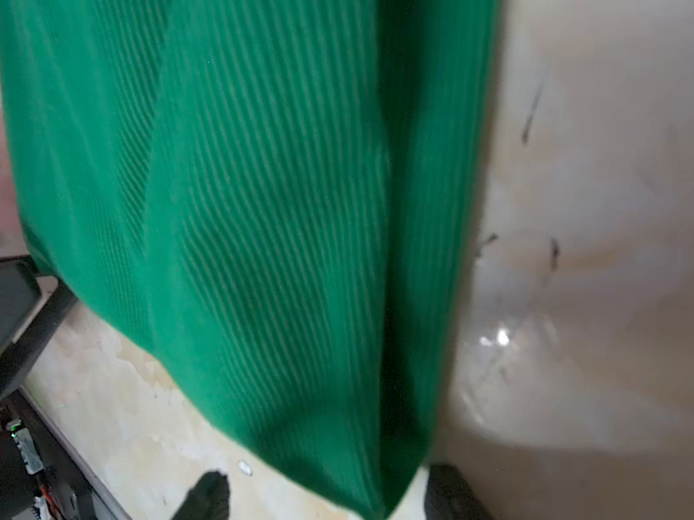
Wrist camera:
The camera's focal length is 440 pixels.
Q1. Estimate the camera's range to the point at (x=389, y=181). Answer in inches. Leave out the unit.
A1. 3.1

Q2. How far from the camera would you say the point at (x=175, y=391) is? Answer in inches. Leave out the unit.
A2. 6.9

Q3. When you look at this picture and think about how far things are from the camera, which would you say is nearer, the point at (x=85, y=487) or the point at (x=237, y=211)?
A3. point at (x=237, y=211)

